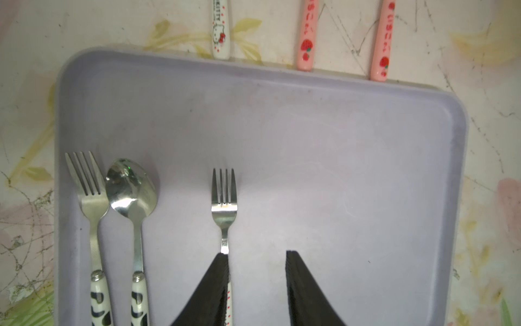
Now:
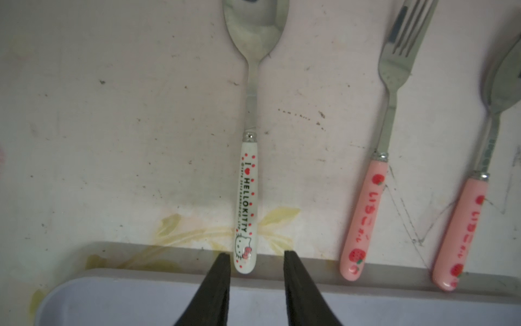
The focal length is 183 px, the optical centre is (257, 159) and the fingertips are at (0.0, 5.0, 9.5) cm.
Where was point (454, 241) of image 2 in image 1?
[379, 40]
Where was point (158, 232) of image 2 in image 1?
[152, 35]
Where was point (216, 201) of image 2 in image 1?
[196, 11]
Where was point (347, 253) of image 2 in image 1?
[299, 46]
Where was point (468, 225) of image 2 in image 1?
[386, 25]
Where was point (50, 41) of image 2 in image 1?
out of view
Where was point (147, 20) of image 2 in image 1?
out of view
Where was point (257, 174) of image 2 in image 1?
out of view
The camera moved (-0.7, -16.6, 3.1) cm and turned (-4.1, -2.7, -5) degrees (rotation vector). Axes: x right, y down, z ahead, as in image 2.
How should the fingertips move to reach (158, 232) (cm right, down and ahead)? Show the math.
In image 1: (152, 35)
Lens distortion: small
Without the rotation = (152, 35) rotated by (4.1, 2.7, 5) degrees = (170, 10)
Parallax in y = 10 - 232 = -222 px
Pixels from centre = 10 - 159 = -149 px
Depth = (focal length · move down - pixels from centre · move ahead) / parallax = (183 · (-16.6) - (-149) · 3.1) / (-222) = (-3037.8 - (-461.9)) / (-222) = -2575.9 / (-222) = 11.6 cm
Right of the camera ≈ -6.3 cm
Down from the camera ≈ 4.3 cm
Offset = (right, down, depth) - fingertips = (-6.3, 4.3, 11.6) - (0.0, 5.0, 9.5) = (-6.3, -0.7, 2.1) cm
Between the fingers? no
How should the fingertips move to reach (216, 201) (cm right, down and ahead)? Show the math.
In image 1: (196, 11)
Lens distortion: small
Without the rotation = (196, 11) rotated by (4.1, 2.7, 5) degrees = (216, -15)
Parallax in y = -15 - 201 = -216 px
Pixels from centre = -15 - 159 = -174 px
Depth = (focal length · move down - pixels from centre · move ahead) / parallax = (183 · (-16.6) - (-174) · 3.1) / (-216) = (-3037.8 - (-539.4)) / (-216) = -2498.4 / (-216) = 11.6 cm
Right of the camera ≈ -2.6 cm
Down from the camera ≈ 2.5 cm
Offset = (right, down, depth) - fingertips = (-2.6, 2.5, 11.6) - (0.0, 5.0, 9.5) = (-2.6, -2.5, 2.1) cm
Between the fingers? no
